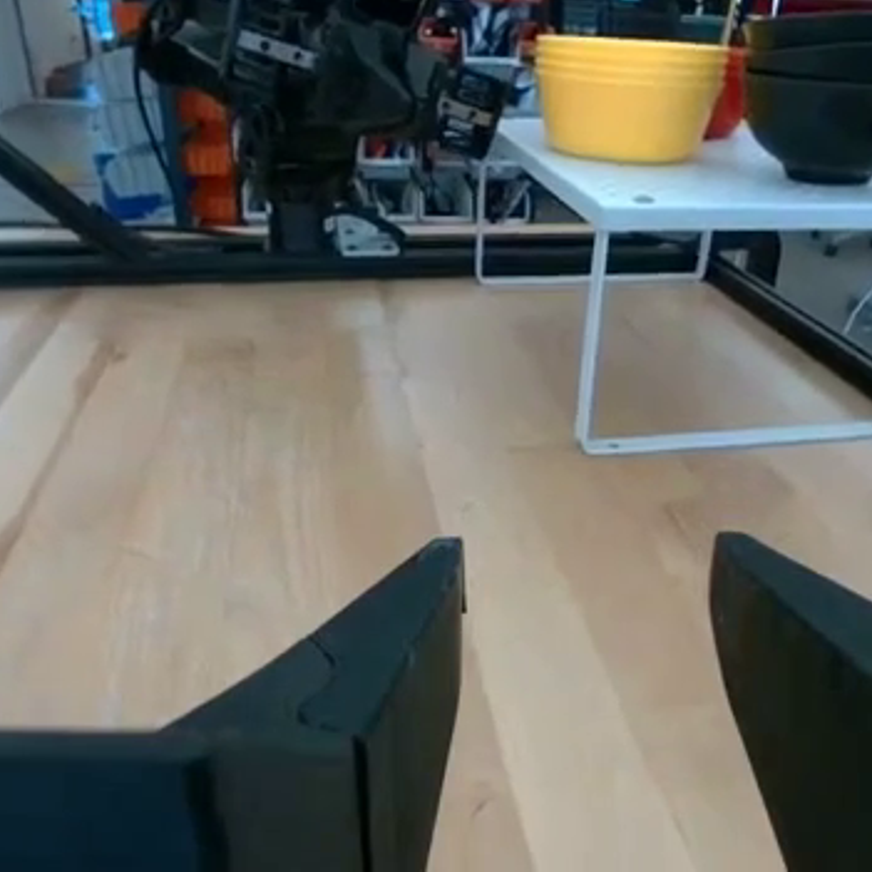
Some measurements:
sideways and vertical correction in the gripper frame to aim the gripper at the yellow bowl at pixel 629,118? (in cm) Right by 6.2 cm / up by 5.9 cm.
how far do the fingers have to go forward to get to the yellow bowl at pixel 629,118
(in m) 0.405 m.
